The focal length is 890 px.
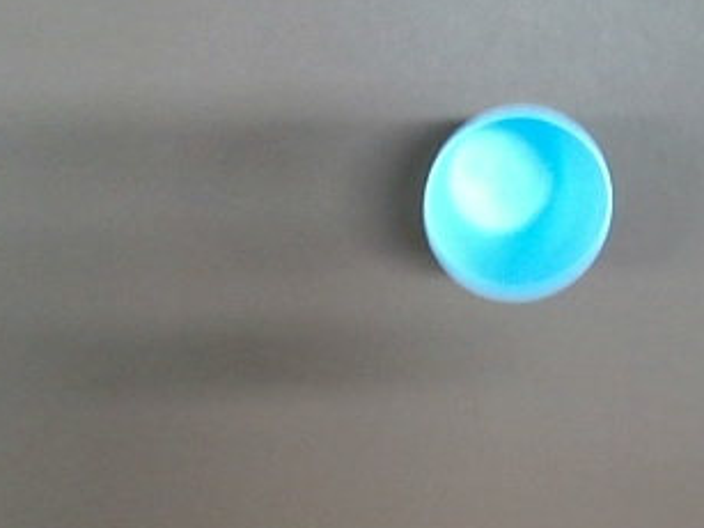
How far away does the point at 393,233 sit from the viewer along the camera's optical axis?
1.504ft

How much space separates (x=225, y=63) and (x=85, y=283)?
0.134 meters

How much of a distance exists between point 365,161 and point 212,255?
0.304 ft

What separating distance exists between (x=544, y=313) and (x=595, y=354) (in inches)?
1.43

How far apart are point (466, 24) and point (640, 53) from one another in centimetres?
8.6

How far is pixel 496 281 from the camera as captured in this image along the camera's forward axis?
15.83 inches

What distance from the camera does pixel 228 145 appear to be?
1.498 ft

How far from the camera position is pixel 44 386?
489 millimetres

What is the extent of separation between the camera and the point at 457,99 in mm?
444

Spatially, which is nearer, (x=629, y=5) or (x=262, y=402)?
(x=629, y=5)

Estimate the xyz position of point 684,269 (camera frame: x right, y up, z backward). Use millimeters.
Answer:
(174, -3, -452)

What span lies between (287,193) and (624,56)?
0.179m

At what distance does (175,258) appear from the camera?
469mm

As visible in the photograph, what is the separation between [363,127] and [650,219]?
153mm

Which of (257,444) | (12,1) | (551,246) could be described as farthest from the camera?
(257,444)

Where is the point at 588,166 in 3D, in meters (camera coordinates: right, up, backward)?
(0.105, 0.043, -0.391)

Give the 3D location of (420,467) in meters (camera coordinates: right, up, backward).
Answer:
(0.038, -0.113, -0.483)

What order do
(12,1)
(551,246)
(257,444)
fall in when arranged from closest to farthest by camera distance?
(551,246), (12,1), (257,444)

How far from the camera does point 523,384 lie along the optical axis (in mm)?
470

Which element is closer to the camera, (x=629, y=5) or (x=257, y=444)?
(x=629, y=5)

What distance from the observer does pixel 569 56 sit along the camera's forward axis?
43.6 centimetres

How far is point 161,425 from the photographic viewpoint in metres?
0.489

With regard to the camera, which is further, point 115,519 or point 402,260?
point 115,519
